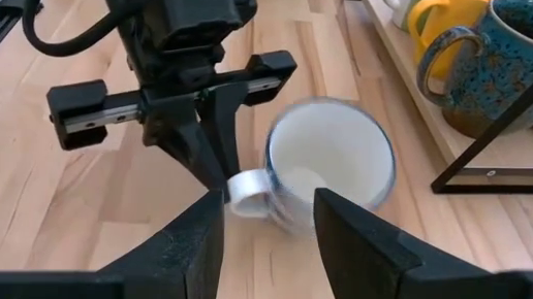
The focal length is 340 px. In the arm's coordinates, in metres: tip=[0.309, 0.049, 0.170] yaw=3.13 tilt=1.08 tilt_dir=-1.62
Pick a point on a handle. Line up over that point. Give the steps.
Handle: pixel (246, 192)
Going straight down, the gripper lands: below the picture
Gap right in the picture: about -0.001 m
Gap up in the picture: about 0.060 m
Picture right, in the arm's axes = (cos(yaw), sin(yaw)) = (cos(3.13), sin(3.13)) = (-1.000, 0.012)
Picture up, in the arm's axes = (-sin(yaw), cos(yaw)) = (-0.012, -1.000)
Move = gap right * picture right + gap up * picture up = -0.001 * (-1.000, 0.012) + 0.060 * (-0.012, -1.000) = (0.000, -0.060) m
New position = tip + move = (0.309, 0.049) + (0.000, -0.060) = (0.309, -0.011) m
Length of the move = sqrt(0.000^2 + (-0.060)^2) = 0.060 m
Lined up before moving (within 0.02 m)? 0.060 >= 0.02, so no
